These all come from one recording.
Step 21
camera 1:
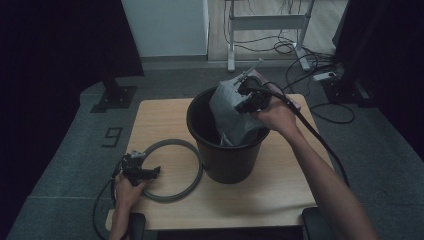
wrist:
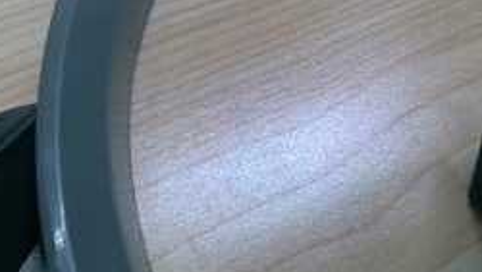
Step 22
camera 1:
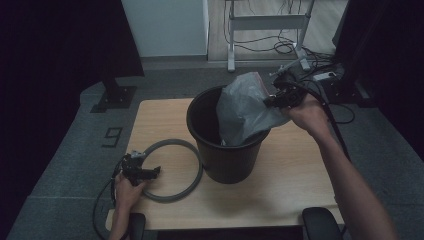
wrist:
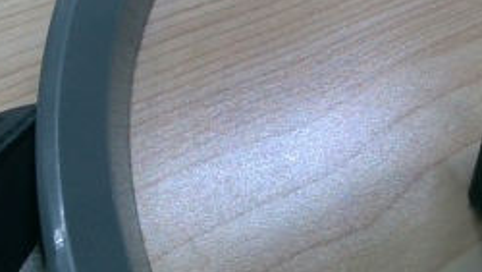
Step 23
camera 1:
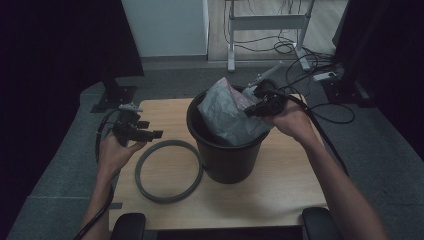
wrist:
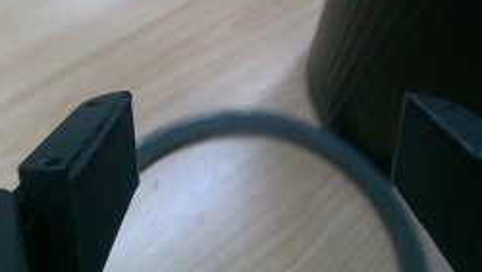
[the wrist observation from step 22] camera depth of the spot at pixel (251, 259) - 91 millimeters
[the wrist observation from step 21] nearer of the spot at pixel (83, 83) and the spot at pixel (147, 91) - the spot at pixel (83, 83)
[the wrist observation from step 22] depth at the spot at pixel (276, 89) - 106 millimeters
